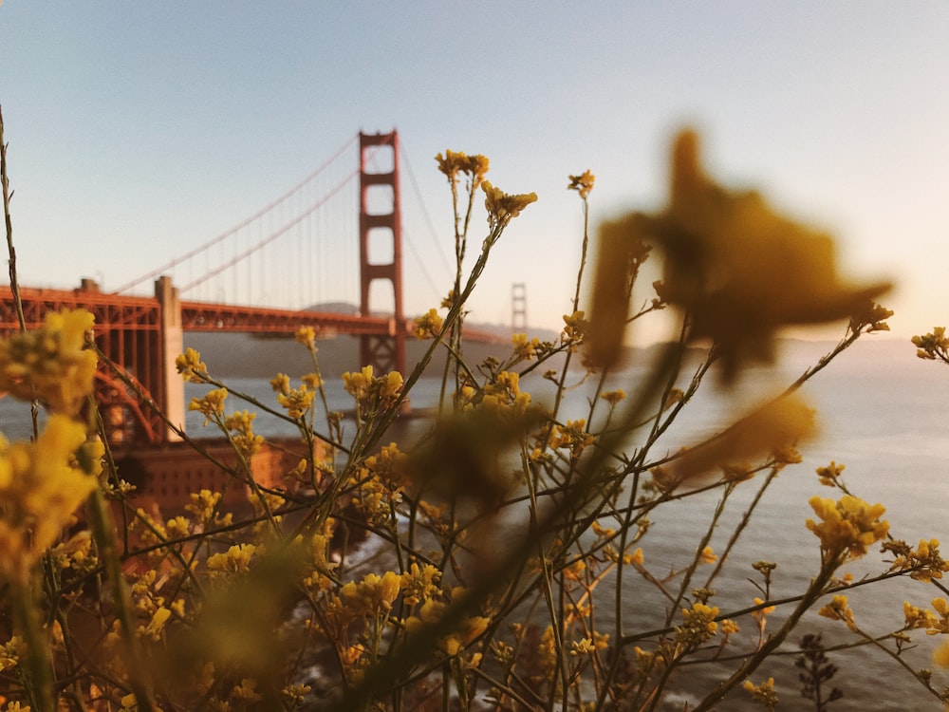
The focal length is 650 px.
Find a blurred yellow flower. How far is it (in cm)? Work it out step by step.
Pixel: (739, 262)
Edge pixels: (665, 208), (822, 322)
Apparent size = √((822 − 665)² + (322 − 208)²) = 194 px
Actual size ≈ 2.3 cm
Distance from the camera = focal length × actual size / apparent size = 650 × 2.3 / 194 = 7.7 cm
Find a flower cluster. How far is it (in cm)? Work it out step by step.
Pixel: (846, 526)
Edge pixels: (807, 524), (888, 528)
Apparent size = √((888 − 807)² + (528 − 524)²) = 81 px
Actual size ≈ 2.2 cm
Distance from the camera = focal length × actual size / apparent size = 650 × 2.2 / 81 = 17.7 cm
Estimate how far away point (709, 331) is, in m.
0.079
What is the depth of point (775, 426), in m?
0.084
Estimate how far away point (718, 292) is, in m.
0.079
